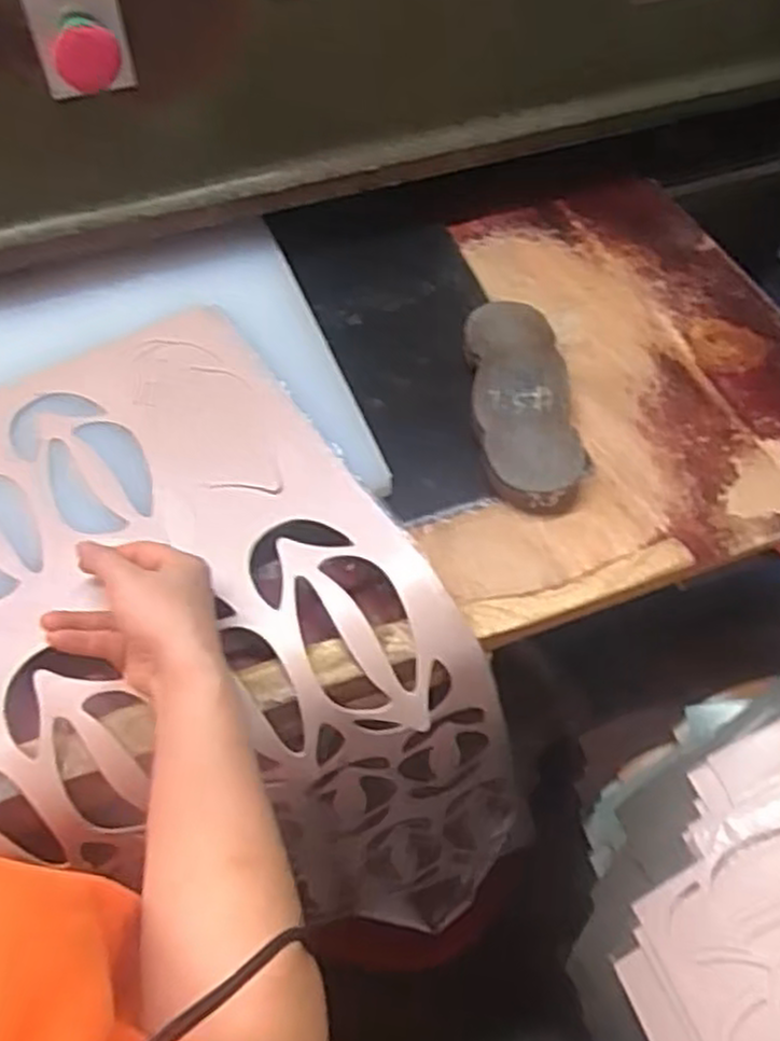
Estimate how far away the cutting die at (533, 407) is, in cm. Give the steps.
Endpoints: (496, 302), (550, 514)
Physical size ≈ 17.7 cm
Apparent size = √((550 − 496)² + (514 − 302)²) = 219 px
Focal length ≈ 830 px
Depth = focal length × physical size ÷ apparent size = 830 × 17.7 ÷ 219 = 67.1 cm
